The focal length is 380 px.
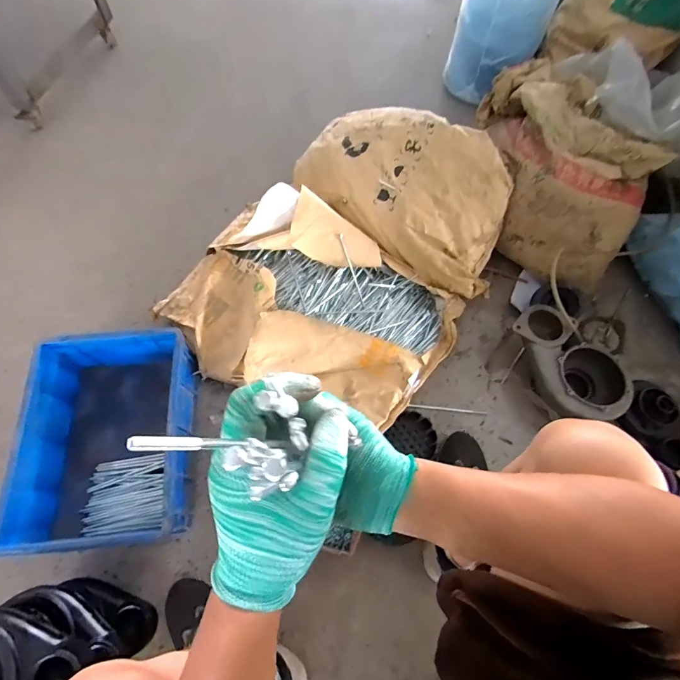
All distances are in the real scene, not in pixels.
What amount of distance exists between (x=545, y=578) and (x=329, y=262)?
0.731 metres

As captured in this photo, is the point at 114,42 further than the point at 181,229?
Yes

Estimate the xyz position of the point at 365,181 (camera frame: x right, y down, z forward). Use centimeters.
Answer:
(6.1, -37.9, 90.1)

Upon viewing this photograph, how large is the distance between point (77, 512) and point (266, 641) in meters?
0.729

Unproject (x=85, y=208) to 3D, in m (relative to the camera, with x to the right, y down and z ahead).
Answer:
(-0.764, -0.396, 1.119)

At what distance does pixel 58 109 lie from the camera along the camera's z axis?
4.097 feet

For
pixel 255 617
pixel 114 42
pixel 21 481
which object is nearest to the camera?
pixel 255 617

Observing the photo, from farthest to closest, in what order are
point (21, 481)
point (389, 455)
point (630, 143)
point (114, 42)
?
point (114, 42) → point (630, 143) → point (21, 481) → point (389, 455)

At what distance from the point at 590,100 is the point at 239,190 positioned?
939 mm

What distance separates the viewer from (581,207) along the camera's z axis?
0.866 meters

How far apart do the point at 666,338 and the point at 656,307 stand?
84 millimetres

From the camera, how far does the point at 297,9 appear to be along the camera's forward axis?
134.2 cm

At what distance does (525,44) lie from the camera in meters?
1.202

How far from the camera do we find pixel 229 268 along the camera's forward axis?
0.912 meters

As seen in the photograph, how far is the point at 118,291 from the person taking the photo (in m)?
0.950

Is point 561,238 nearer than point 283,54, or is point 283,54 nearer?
point 561,238

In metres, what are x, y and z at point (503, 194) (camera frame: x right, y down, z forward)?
(0.390, -0.348, 0.903)

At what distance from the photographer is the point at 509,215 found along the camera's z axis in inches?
37.68

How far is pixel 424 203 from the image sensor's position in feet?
2.872

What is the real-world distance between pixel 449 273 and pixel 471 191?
0.666ft

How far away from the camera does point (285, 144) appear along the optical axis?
1146 millimetres

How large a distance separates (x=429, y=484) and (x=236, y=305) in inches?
27.40
